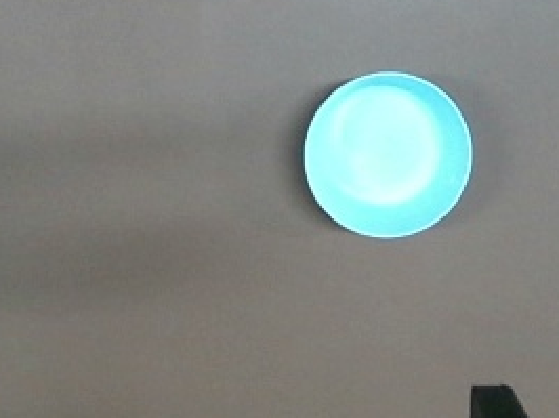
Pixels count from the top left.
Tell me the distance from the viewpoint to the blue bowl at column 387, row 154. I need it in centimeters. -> 60.8 cm
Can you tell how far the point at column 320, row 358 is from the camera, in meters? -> 0.657 m
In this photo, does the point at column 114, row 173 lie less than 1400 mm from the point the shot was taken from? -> Yes
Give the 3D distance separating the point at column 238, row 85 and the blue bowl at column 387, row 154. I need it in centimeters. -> 12.3 cm
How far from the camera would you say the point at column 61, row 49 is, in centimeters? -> 60.1 cm
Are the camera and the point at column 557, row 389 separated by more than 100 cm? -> No
